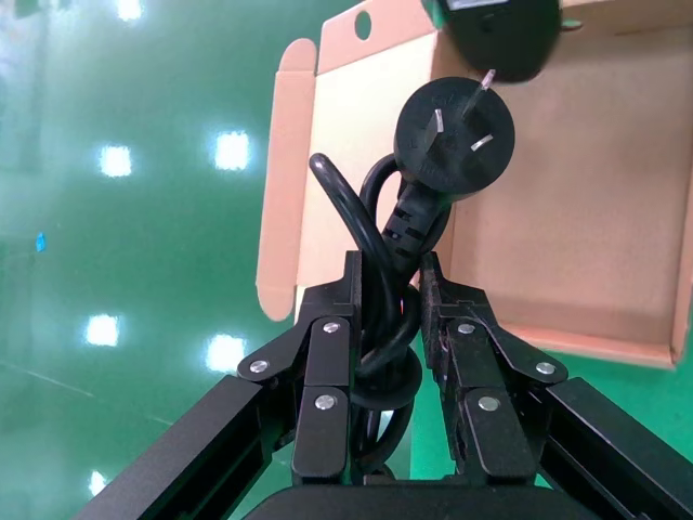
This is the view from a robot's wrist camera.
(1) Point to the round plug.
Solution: (454,137)
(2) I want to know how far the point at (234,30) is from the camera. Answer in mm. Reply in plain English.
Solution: About 517mm from the camera.
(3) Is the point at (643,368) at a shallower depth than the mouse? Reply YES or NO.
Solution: I can't answer that: there isn't a mouse in the photo.
